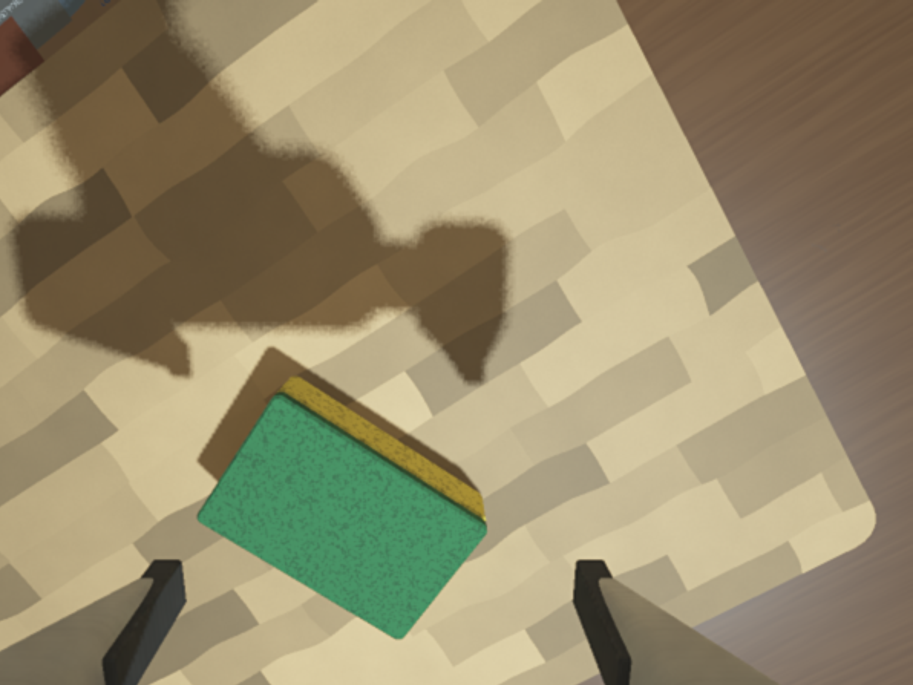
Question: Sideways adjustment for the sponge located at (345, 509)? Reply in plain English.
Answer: The horizontal offset in the image from the tool tip to the sponge located at (345, 509) is 1.6 centimetres left.

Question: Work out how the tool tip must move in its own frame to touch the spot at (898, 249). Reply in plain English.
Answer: I can touch the spot at (898, 249) with my fingertips by moving 17.3 centimetres right, 7.5 centimetres up and 7.9 centimetres forward.

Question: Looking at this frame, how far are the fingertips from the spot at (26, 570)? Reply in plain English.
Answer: Distance from the fingertips to the spot at (26, 570): 18.3 centimetres.

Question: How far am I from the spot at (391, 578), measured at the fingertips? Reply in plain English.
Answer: Measured at the fingertips, my distance to the spot at (391, 578) is 6.7 centimetres.

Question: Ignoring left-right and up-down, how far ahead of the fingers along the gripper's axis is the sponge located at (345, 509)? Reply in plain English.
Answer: The along-axis distance from the fingertips to the sponge located at (345, 509) works out to 5.7 centimetres.

